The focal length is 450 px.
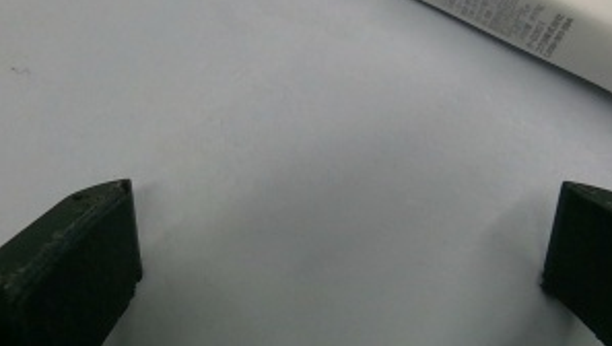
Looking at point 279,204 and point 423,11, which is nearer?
point 279,204

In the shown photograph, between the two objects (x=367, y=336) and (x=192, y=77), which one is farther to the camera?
(x=192, y=77)

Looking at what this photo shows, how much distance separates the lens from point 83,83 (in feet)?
0.404

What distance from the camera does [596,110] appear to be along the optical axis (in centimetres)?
11.9

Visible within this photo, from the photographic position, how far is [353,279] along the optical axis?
0.100m

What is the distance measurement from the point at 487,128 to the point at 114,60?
0.104 metres

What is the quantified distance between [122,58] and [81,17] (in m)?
0.022

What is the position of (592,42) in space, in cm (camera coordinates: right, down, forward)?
(7.0, -3.2, 10.8)

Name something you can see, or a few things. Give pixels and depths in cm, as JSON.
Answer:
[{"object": "tube", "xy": [547, 15], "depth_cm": 11.1}]

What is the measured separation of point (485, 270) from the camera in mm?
101

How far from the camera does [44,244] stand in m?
0.060

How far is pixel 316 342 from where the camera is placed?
0.094m

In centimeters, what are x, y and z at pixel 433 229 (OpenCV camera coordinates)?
(3.0, 1.3, 10.5)

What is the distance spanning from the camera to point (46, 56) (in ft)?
0.417

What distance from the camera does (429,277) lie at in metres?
0.101

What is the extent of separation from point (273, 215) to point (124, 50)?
2.64 inches
